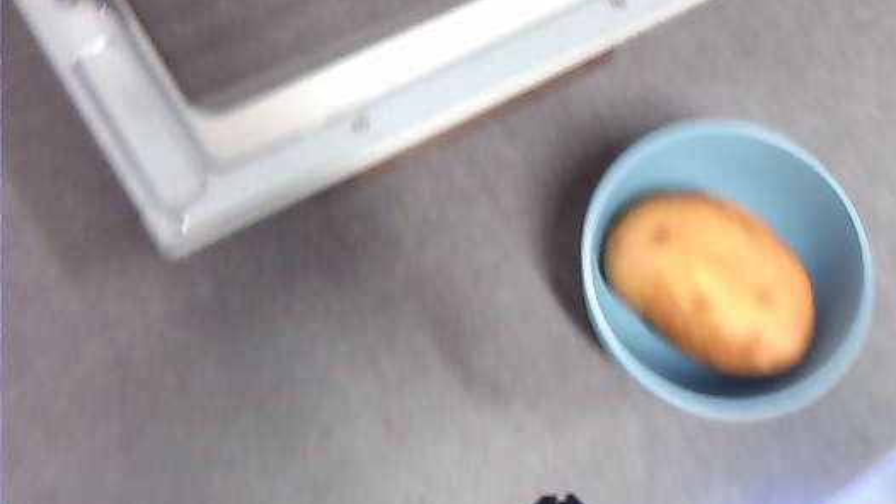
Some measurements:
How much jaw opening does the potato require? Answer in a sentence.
That'd be about 60 millimetres.
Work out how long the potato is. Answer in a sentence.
I'd say 92 millimetres.
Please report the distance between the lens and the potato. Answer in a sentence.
Its depth is about 301 millimetres.
